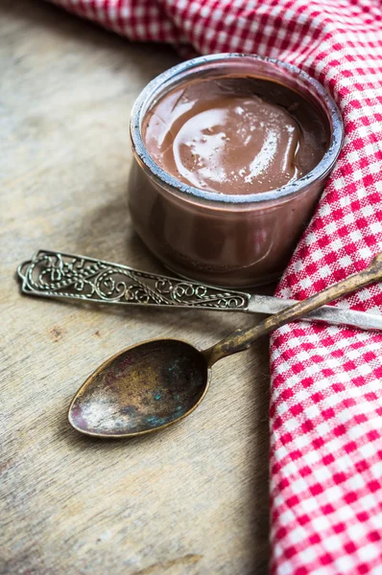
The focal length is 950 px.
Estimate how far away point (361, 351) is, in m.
0.310
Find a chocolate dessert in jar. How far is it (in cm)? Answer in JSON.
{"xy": [230, 165], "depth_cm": 32.5}
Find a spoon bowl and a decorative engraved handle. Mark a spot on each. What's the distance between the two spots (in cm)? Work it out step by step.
Spoon bowl: pixel (141, 390), depth ≈ 30.9 cm
Decorative engraved handle: pixel (117, 285), depth ≈ 33.8 cm
Gap across the image ≈ 3.6 cm
Depth gap = 33.8 - 30.9 = 2.9 cm
Distance = sqrt(gap across the image^2 + depth gap^2) = sqrt(3.6^2 + 2.9^2) = 4.6 cm
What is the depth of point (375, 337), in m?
0.313
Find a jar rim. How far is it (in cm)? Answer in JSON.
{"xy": [237, 198], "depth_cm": 30.6}
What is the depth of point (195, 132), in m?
0.336
